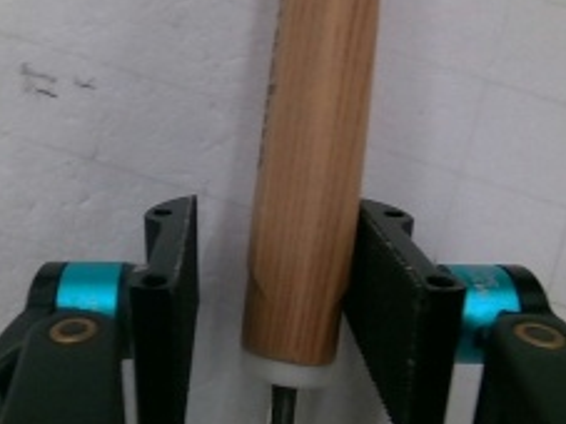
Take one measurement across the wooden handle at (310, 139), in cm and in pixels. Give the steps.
Real size ~ 1.5 cm
Opposite edges: (264, 134), (364, 145)
Size in the image = sqrt((364 - 264)**2 + (145 - 134)**2) = 101 px
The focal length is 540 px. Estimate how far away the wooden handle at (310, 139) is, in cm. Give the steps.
Distance from the camera = focal length * real size / size in the image = 540 * 1.5 / 101 = 8.0 cm
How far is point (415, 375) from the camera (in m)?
0.068
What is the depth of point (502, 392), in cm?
6.2
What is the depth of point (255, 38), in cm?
11.3
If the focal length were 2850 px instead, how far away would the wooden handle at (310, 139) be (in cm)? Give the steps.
Distance from the camera = focal length * real size / size in the image = 2850 * 1.5 / 101 = 42.3 cm
